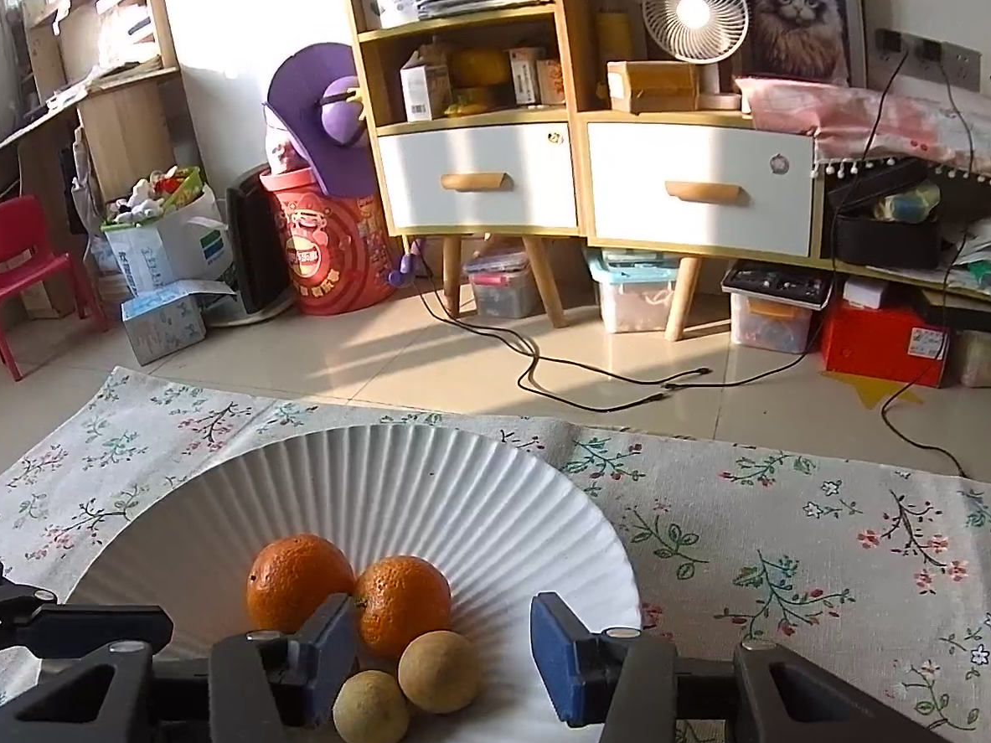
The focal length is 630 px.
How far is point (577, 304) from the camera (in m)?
1.175
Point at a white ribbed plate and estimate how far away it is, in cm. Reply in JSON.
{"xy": [458, 499], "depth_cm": 24.9}
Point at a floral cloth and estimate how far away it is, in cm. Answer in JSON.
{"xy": [966, 605], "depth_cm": 17.7}
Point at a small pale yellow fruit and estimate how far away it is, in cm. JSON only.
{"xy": [440, 666], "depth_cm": 17.8}
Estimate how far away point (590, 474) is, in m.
0.286
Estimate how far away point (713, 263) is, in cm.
96.3
